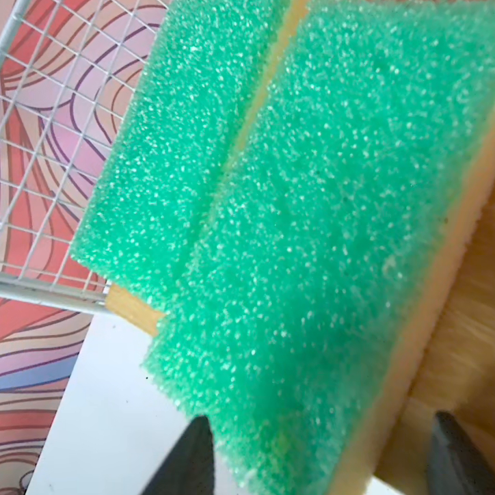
What's the depth to the sponge near <291, 339>? A rough figure will do.
Answer:
10cm.
What is the longest measurement of the sponge near <291, 339>? A rough figure will do.
Answer:
11cm.
